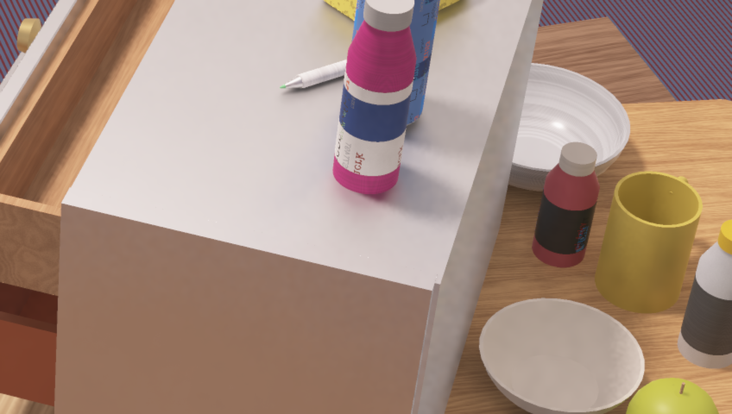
Relative to the camera, the bottle at <375, 98> sits at a depth of one hundred forty centimetres.
The depth at the mug at <647, 241> is one hundred eighty-three centimetres.
The distance from the camera to the bowl at <560, 357> is one hundred eighty-two centimetres.
From the camera's viewpoint, the closer of the spot at <505, 352> and the spot at <285, 93> is the spot at <285, 93>.
The camera sees the spot at <212, 180> at a depth of one hundred forty-four centimetres.
The spot at <602, 167> is at a depth of one hundred ninety-five centimetres.
